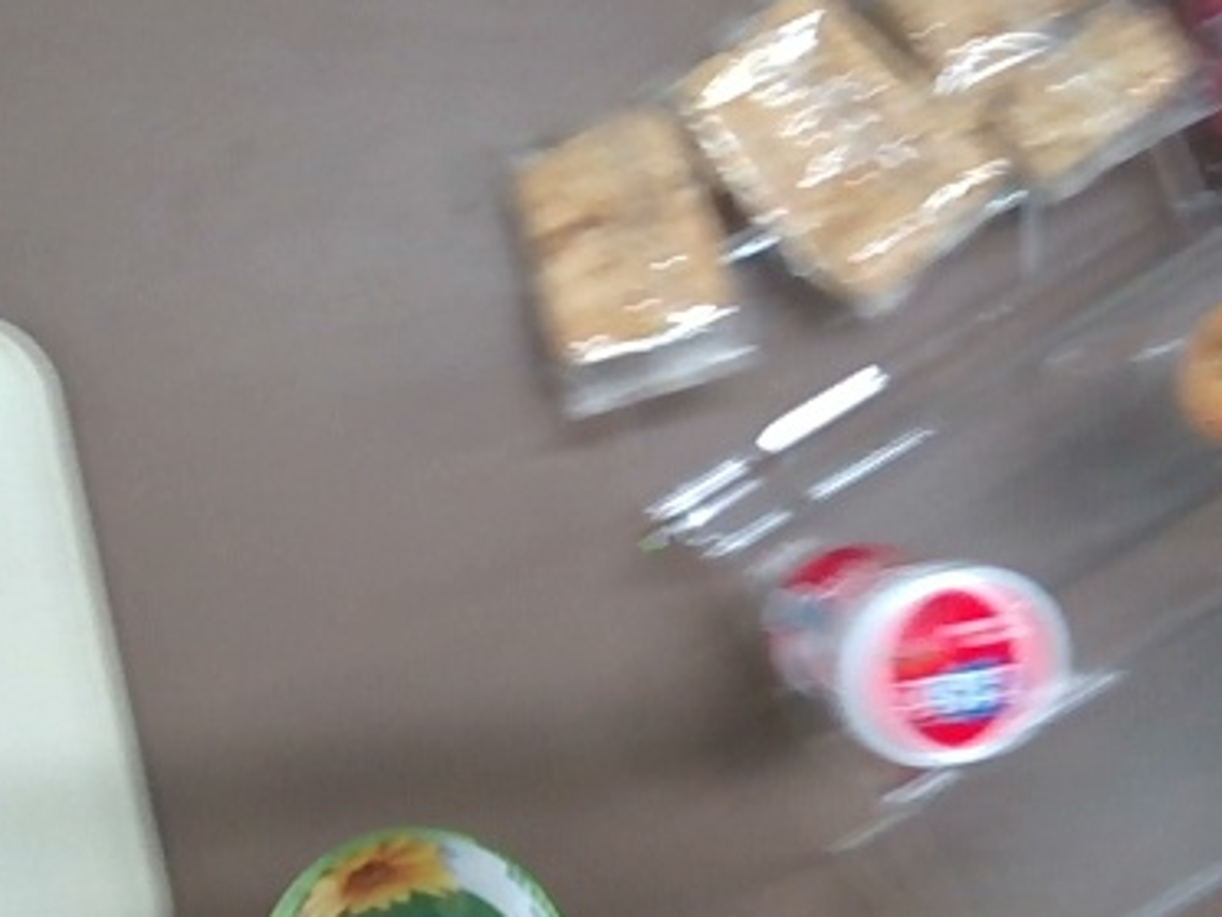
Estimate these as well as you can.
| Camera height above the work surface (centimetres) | 49.5 |
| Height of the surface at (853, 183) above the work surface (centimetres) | 4.0 |
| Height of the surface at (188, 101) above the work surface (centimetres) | 0.0 |
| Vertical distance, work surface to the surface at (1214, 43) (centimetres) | 3.7 |
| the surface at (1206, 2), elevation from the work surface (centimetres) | 3.9 |
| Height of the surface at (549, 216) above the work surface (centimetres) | 3.4 |
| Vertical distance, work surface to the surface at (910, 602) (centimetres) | 16.9 |
